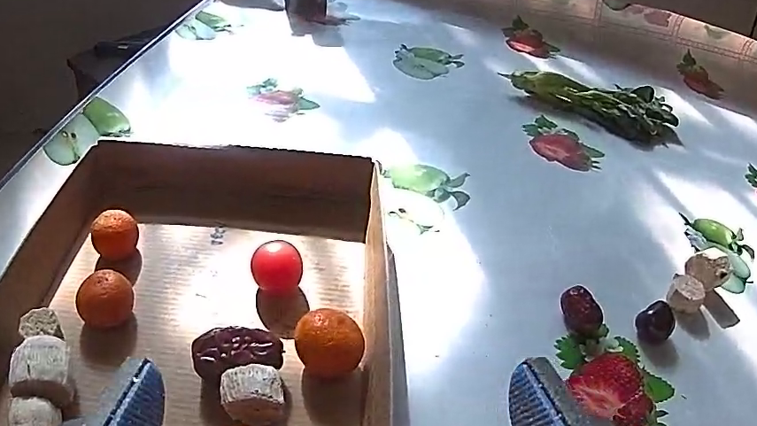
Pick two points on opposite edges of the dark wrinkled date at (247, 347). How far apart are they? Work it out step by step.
Real size ≈ 4.4 cm
Opposite edges: (192, 359), (281, 341)
Apparent size = √((281 − 192)² + (359 − 341)²) = 91 px
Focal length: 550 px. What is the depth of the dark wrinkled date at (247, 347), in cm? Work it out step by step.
Depth = focal length × real size / apparent size = 550 × 4.4 / 91 = 26.6 cm
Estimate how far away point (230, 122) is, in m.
0.462
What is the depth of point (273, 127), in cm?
45.6
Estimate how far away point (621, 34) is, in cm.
65.5
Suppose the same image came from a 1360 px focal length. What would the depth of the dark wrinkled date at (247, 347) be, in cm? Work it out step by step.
Depth = focal length × real size / apparent size = 1360 × 4.4 / 91 = 65.8 cm
